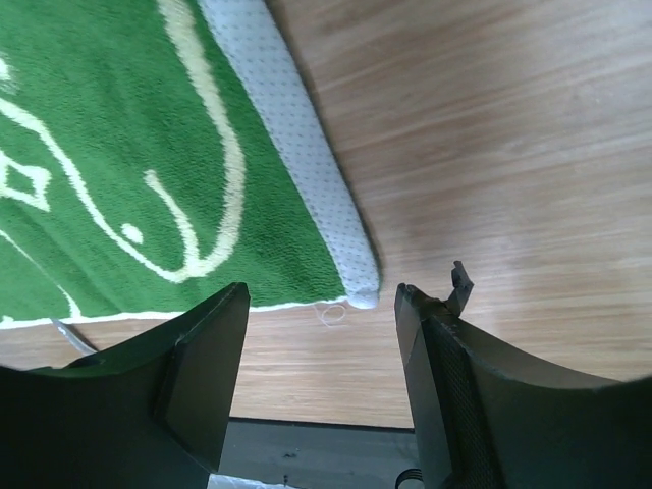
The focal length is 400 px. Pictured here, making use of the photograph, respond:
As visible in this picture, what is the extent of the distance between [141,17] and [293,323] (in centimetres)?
14.6

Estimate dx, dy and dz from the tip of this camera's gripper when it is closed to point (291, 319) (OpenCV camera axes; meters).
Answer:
(-0.015, 0.021, 0.055)

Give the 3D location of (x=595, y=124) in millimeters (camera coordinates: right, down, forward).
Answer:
(73, -32, 107)

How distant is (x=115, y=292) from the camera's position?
22.7 centimetres

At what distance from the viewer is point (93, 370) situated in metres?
0.07

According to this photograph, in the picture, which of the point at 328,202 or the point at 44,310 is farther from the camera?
the point at 44,310

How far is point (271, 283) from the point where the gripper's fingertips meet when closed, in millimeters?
38

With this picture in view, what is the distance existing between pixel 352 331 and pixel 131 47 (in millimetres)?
148

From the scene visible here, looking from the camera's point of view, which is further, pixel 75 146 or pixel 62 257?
pixel 62 257

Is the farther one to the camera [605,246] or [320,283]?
[320,283]

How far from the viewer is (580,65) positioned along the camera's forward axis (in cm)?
10.0

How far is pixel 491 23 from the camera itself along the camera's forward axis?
99 mm

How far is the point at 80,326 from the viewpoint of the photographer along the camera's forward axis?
0.28 meters

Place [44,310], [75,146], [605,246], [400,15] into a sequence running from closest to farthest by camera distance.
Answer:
[400,15] < [605,246] < [75,146] < [44,310]

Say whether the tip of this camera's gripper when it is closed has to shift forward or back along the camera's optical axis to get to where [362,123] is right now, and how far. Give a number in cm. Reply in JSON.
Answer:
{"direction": "back", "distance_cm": 2.4}

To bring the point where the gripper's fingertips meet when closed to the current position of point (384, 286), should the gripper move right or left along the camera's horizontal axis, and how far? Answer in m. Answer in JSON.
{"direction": "right", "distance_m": 0.027}

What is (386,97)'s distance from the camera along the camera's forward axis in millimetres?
118

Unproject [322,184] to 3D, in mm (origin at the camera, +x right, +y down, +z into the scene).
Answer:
(-2, -21, 139)

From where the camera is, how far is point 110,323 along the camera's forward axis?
0.26 m

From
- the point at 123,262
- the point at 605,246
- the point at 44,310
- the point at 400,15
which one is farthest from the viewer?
the point at 44,310

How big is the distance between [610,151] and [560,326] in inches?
3.02

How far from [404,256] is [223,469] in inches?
13.59

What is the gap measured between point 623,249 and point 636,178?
0.088 feet

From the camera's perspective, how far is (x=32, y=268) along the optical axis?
23.9cm

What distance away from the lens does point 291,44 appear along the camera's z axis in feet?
0.38

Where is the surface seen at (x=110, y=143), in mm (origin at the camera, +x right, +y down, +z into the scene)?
(-85, -39, 154)

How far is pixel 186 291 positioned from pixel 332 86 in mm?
135
